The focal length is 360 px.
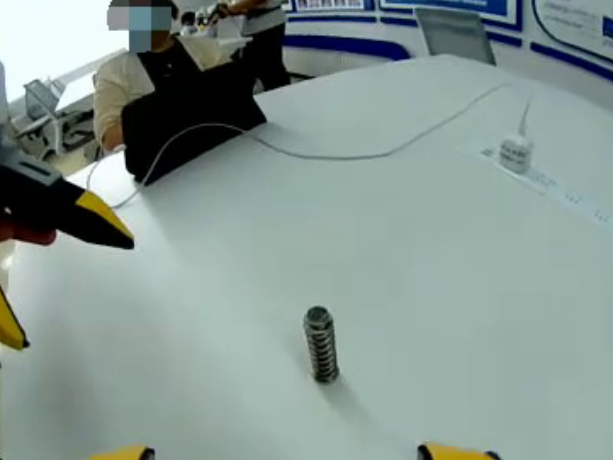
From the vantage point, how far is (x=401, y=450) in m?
0.161

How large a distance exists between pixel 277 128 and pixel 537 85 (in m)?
0.685

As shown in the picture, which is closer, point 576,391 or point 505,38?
point 576,391

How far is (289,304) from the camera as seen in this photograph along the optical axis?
256 millimetres

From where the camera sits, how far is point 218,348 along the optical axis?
230mm

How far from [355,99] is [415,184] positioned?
31.2 centimetres

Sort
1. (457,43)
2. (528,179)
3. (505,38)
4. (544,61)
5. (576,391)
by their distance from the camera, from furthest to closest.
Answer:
(505,38), (544,61), (457,43), (528,179), (576,391)

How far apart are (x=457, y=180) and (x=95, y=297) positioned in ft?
1.273

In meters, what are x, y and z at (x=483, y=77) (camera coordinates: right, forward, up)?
(0.426, 0.738, 0.384)

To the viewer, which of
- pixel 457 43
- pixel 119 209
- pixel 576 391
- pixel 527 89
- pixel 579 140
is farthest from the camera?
pixel 457 43

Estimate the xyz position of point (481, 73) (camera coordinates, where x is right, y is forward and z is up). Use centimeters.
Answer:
(44.2, 77.2, 41.1)

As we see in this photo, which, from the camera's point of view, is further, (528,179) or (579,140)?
(579,140)

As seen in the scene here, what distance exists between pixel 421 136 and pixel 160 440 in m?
0.457

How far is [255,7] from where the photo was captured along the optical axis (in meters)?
1.898

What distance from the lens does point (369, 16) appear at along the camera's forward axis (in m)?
2.482

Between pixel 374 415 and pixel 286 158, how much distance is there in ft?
1.101

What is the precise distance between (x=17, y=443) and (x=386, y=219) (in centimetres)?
37.0

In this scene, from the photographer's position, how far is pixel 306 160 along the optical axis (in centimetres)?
43.6

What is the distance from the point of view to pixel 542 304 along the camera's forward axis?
0.737ft

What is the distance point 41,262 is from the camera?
35.2cm

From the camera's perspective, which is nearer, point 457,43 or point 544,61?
point 457,43

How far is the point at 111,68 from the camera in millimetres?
892

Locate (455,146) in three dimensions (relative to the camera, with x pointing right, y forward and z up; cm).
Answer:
(19.5, 43.3, 11.4)
